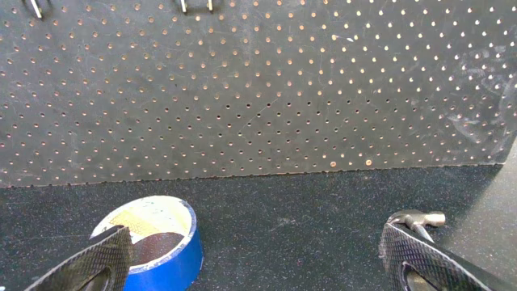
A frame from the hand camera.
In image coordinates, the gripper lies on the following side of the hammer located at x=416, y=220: left.
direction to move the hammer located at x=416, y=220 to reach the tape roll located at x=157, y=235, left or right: left
